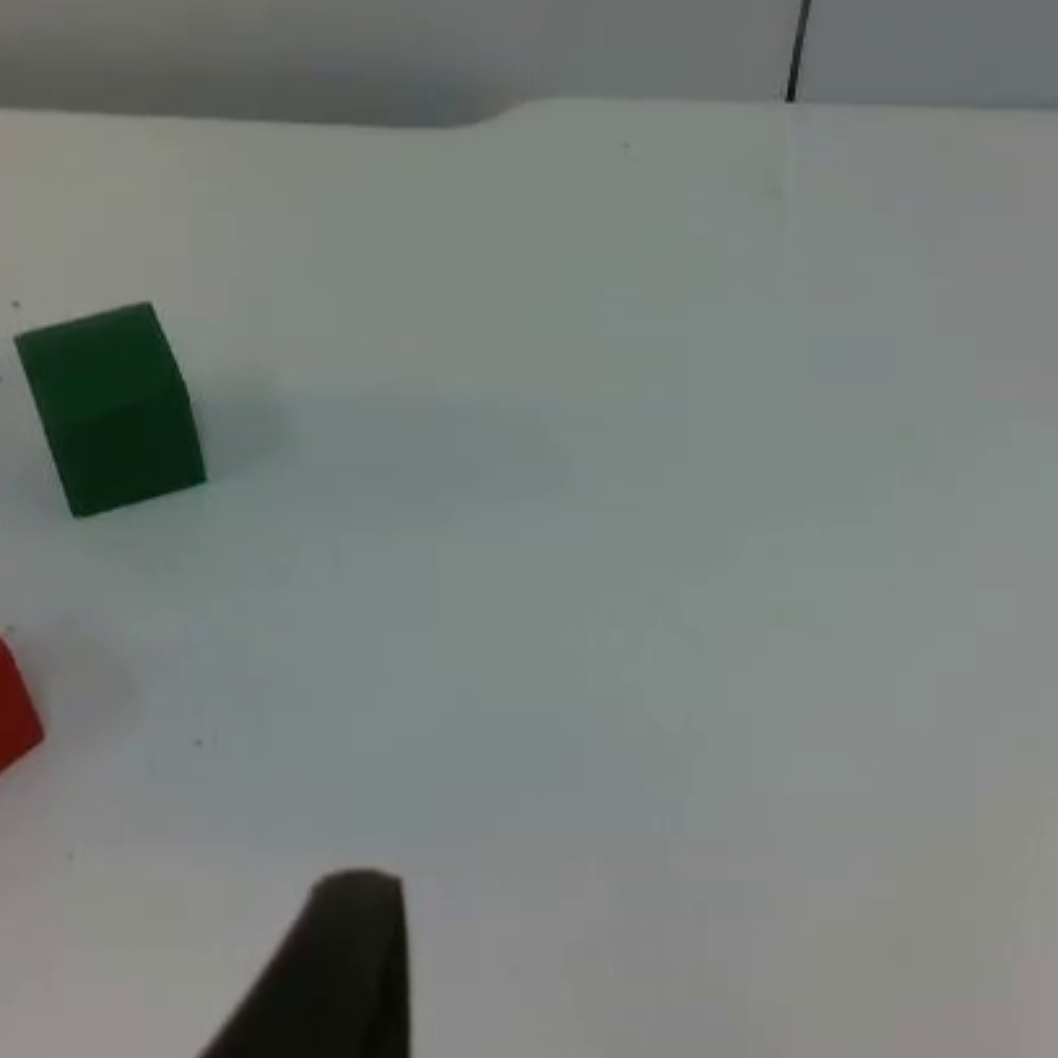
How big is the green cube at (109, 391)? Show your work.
Physical size ~ 6.6 cm
Edges: (86, 319), (143, 497)
Size in the image = sqrt((143 - 86)**2 + (497 - 319)**2) = 187 px
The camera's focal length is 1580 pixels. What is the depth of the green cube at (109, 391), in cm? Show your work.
Distance from the camera = focal length * physical size / size in the image = 1580 * 6.6 / 187 = 55.8 cm
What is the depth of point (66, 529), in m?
0.57
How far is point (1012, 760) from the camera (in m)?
0.50
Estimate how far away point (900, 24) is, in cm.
69.9
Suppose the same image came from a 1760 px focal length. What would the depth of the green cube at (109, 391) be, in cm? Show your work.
Distance from the camera = focal length * physical size / size in the image = 1760 * 6.6 / 187 = 62.1 cm
